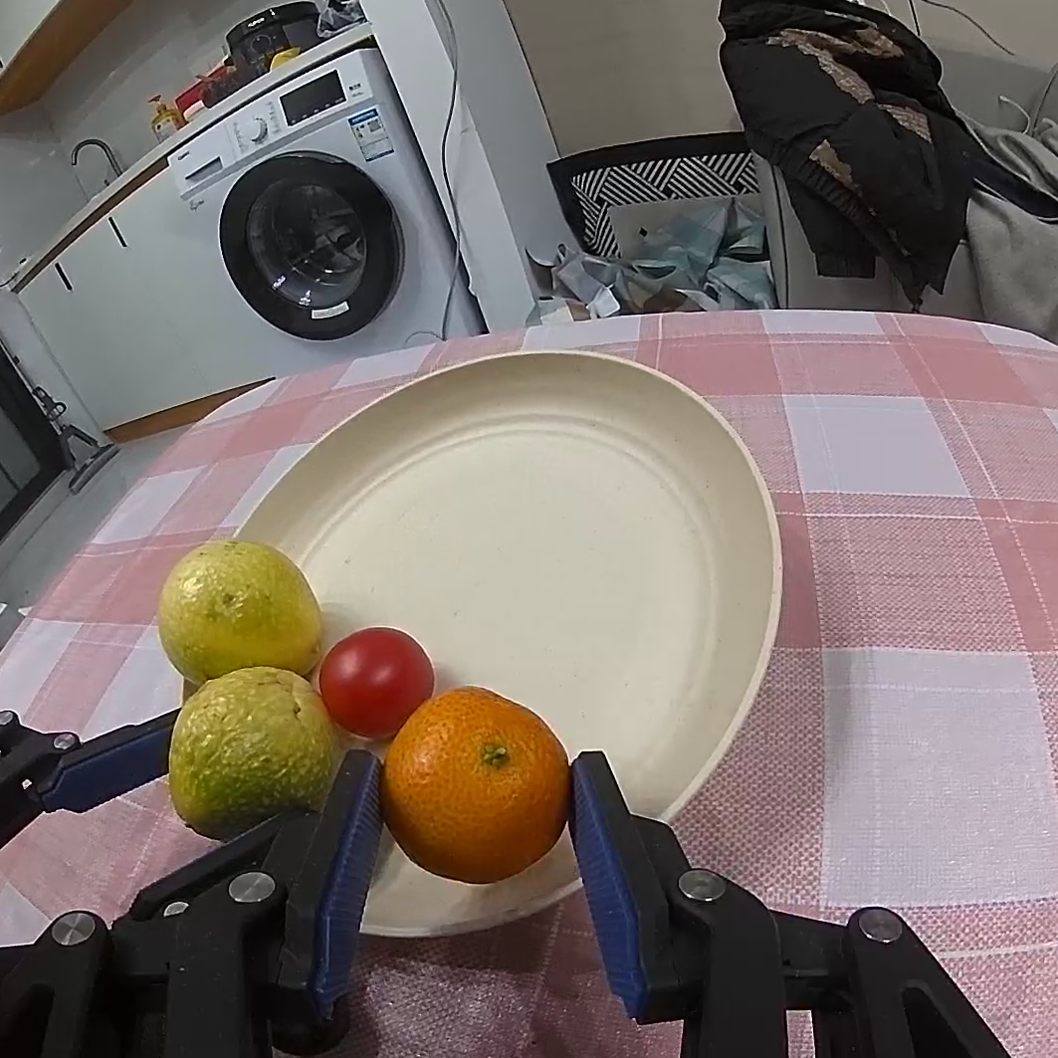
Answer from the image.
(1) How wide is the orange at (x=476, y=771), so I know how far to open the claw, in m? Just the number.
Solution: 0.037
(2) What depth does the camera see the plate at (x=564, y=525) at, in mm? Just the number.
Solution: 211
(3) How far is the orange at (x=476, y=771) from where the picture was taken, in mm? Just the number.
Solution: 110
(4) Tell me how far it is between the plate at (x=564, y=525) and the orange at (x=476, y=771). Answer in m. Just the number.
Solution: 0.122
